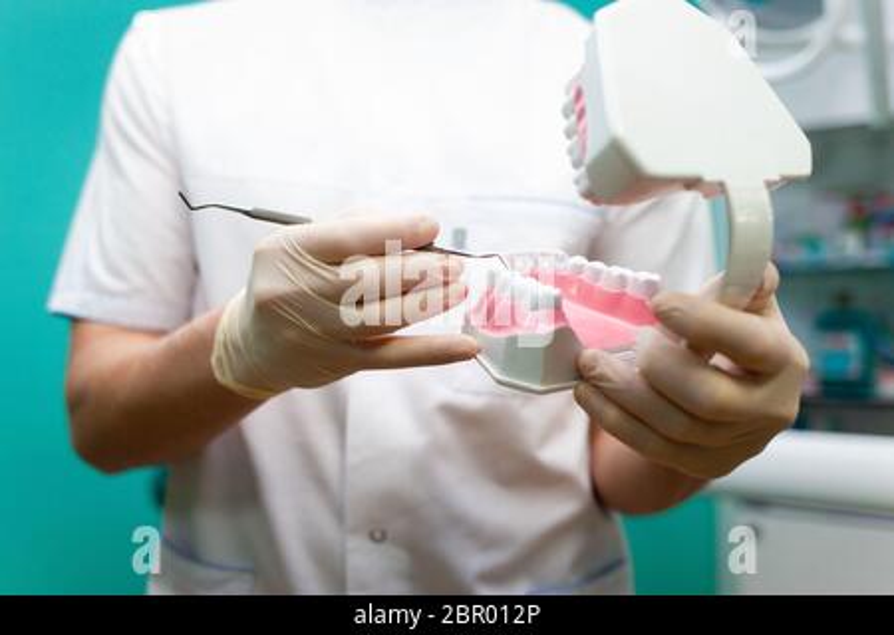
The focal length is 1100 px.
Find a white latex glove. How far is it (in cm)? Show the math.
Pixel: (332, 306)
Endpoints: (215, 346), (459, 264)
Size in pixels = √((459 − 215)² + (346 − 264)²) = 257 px
True size ≈ 16.2 cm
Distance from the camera = focal length × true size ÷ size in pixels = 1100 × 16.2 ÷ 257 = 69.3 cm
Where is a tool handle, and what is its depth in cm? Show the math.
Pixel: (277, 217)
Endpoints: (245, 211), (310, 221)
Size in pixels = √((310 − 245)² + (221 − 211)²) = 66 px
True size ≈ 4.1 cm
Distance from the camera = focal length × true size ÷ size in pixels = 1100 × 4.1 ÷ 66 = 68.3 cm
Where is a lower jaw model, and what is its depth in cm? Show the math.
Pixel: (557, 318)
Endpoints: (477, 340), (660, 286)
Size in pixels = √((660 − 477)² + (340 − 286)²) = 191 px
True size ≈ 12.0 cm
Distance from the camera = focal length × true size ÷ size in pixels = 1100 × 12.0 ÷ 191 = 69.1 cm
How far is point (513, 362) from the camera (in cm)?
67.7
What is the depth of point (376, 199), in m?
0.903
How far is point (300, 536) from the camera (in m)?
0.907
